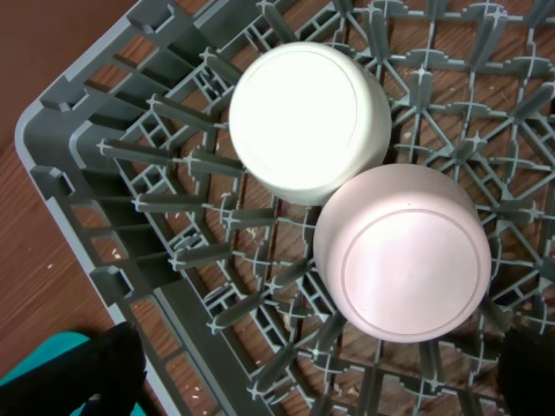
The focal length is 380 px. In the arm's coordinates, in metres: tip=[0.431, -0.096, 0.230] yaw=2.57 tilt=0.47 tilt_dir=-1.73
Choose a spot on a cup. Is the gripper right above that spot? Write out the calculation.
Cup: pixel (401, 252)
Spot straight below the gripper: (365, 266)
Offset right in the picture ≈ 0.021 m
Offset up in the picture ≈ 0.009 m
Picture right, in the arm's axes = (cos(yaw), sin(yaw)) = (cos(2.57), sin(2.57)) = (-0.841, 0.541)
Picture up, in the arm's axes = (-sin(yaw), cos(yaw)) = (-0.541, -0.841)
Move = offset right × picture right + offset up × picture up = 0.021 × (-0.841, 0.541) + 0.009 × (-0.541, -0.841) = (-0.023, 0.004) m
New position = tip + move = (0.431, -0.096) + (-0.023, 0.004) = (0.408, -0.092) m
Length of the move = √((-0.023)² + 0.004²) = 0.023 m
Lined up (within 0.02 m)? 0.023 ≥ 0.02, so no
